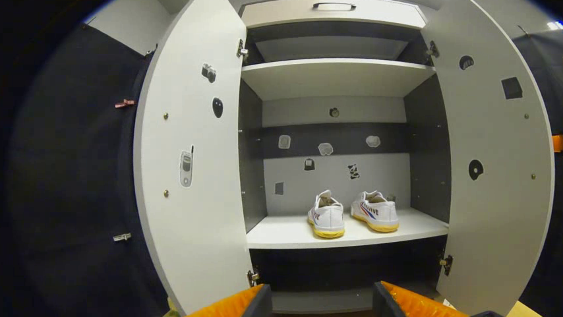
Tell me the distance between the camera and the spot at pixel (239, 57). Answer: 43.5 cm
Would you say the spot at pixel (287, 292) lies more than 100 cm from where the camera is? Reply YES or NO. Answer: NO
distance from camera to the spot at pixel (416, 206)? Answer: 53.8 cm
Find the distance between the spot at pixel (221, 290) and the camera. Answer: 26.7 cm
Which object has the greater depth, the spot at pixel (211, 206) or the spot at pixel (167, 76)? Answer: the spot at pixel (211, 206)
